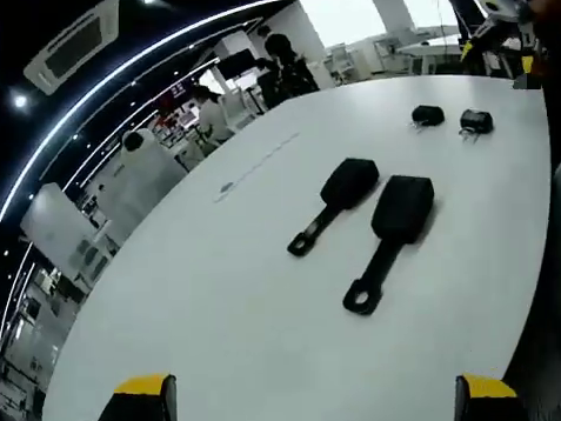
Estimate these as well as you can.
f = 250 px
Input: Checking: how far is pixel (314,338) from my camera right now?
Output: It's 205 millimetres away.
Input: Checking: how far is pixel (489,134) from my camera right now?
Output: It's 355 millimetres away.
Input: Checking: how far is pixel (405,155) from my camera right now?
Output: It's 406 millimetres away.
Input: Checking: how far is pixel (511,342) from my camera right now?
Output: It's 107 millimetres away.
Input: Checking: how far is pixel (362,299) from my camera right now?
Output: It's 215 millimetres away.
Input: Checking: how far is pixel (326,258) from my camera right now?
Output: It's 285 millimetres away.
Input: what depth is pixel (474,239) at
Output: 203 millimetres from the camera.
